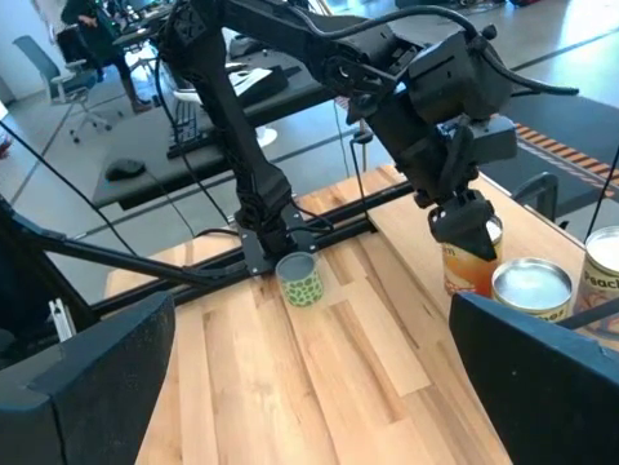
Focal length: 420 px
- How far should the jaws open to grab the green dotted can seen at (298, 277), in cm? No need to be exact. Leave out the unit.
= 6
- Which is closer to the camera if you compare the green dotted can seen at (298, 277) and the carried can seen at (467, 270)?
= carried can
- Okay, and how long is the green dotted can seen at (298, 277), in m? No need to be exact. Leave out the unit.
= 0.08
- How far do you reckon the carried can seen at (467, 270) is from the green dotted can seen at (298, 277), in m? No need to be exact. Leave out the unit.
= 0.24
